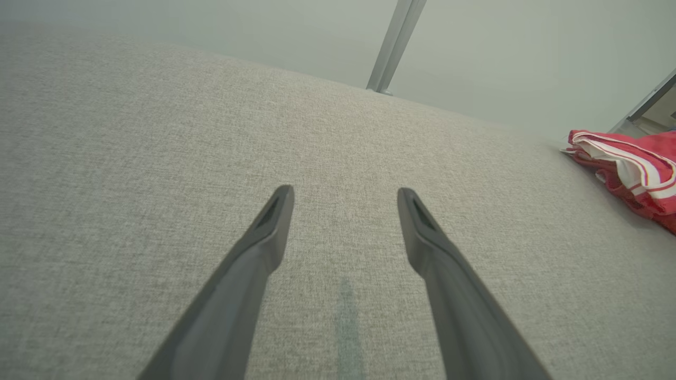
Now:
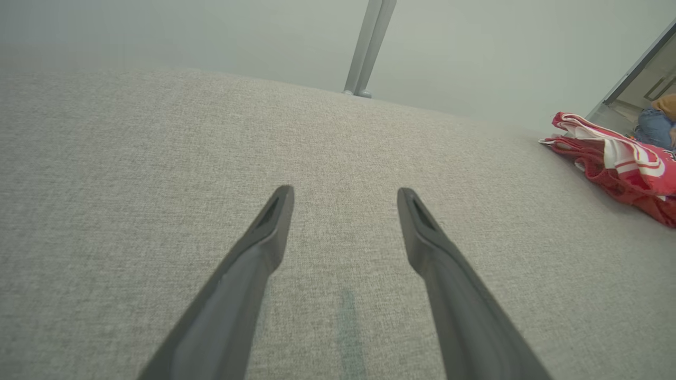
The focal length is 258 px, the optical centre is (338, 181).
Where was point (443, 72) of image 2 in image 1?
[467, 76]
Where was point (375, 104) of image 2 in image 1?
[400, 102]
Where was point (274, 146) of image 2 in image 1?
[307, 133]
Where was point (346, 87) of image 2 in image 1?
[369, 85]
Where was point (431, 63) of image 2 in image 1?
[455, 66]
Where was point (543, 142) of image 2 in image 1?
[564, 151]
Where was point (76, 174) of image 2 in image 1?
[130, 144]
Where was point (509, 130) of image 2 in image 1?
[531, 137]
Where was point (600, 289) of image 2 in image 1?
[614, 294]
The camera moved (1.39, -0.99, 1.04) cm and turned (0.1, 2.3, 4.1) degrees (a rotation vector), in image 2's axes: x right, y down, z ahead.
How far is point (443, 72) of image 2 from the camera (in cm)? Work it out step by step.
Same point in image 1: (467, 76)
Lens distortion: small
With the camera's turn undone = (467, 76) rotated by (-0.1, -2.3, -4.1) degrees = (447, 70)
Shift in x = 447 - 443 = 4 px, too small to triangulate
Depth ~ 69.9 cm
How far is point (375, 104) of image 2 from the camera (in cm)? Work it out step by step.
Same point in image 1: (400, 102)
Lens distortion: small
With the camera's turn undone = (400, 102) rotated by (-0.1, -2.3, -4.1) degrees = (383, 99)
Shift in x = 383 - 375 = 8 px, too small to triangulate
Depth ~ 35.1 cm
